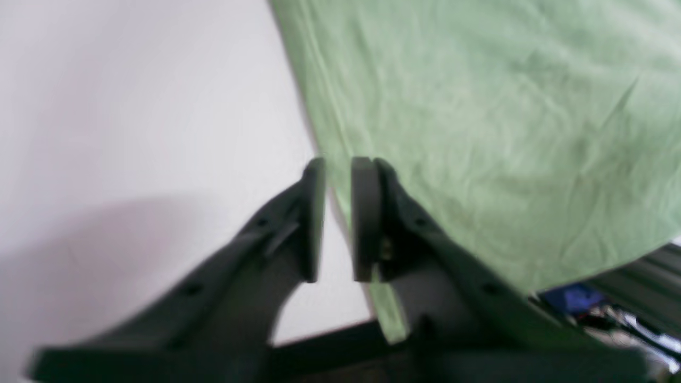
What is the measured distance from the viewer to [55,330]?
0.199 m

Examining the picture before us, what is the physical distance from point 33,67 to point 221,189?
133 millimetres

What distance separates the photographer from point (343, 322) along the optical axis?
20.9 centimetres

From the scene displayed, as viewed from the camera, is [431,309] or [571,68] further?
[571,68]

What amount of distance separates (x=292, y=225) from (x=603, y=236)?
0.775 feet

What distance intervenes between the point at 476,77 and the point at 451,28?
34mm

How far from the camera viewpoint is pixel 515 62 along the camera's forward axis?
18.3cm

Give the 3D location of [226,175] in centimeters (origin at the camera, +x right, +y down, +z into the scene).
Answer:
(-7.8, -1.3, 18.8)

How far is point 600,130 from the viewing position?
192 mm

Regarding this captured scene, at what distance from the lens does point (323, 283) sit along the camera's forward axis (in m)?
0.203

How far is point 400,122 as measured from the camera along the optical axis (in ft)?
0.612

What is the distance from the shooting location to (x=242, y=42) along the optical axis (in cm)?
17.5

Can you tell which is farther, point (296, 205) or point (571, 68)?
point (571, 68)

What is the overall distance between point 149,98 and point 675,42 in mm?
341

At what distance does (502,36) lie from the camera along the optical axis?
0.179 meters

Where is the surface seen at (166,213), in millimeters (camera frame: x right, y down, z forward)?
(-119, 13, 190)

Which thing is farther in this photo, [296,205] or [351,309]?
[351,309]

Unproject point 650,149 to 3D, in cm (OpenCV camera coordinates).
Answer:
(21.1, -3.1, 19.6)

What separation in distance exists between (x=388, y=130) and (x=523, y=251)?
131 millimetres

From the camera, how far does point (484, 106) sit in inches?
7.36

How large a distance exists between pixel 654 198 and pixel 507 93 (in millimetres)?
136
